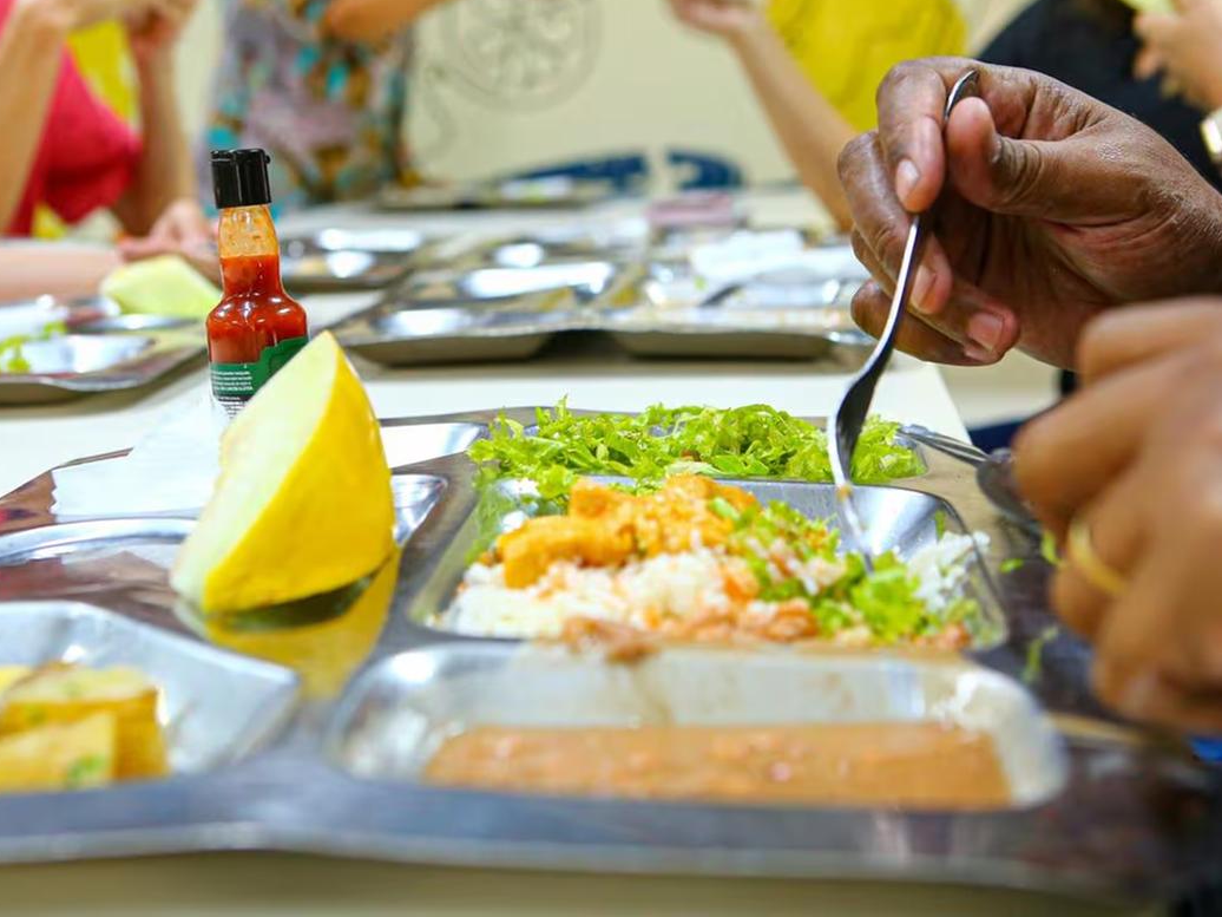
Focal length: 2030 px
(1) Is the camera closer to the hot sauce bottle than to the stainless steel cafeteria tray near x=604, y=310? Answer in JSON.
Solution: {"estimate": true}
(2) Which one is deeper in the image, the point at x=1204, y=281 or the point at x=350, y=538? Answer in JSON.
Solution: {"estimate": "point at x=1204, y=281"}
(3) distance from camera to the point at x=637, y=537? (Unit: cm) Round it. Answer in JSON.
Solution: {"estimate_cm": 82}
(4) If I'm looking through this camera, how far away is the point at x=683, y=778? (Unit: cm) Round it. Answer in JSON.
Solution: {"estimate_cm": 68}
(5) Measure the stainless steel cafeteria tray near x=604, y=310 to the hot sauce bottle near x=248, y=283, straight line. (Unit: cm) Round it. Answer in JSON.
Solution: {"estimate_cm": 45}
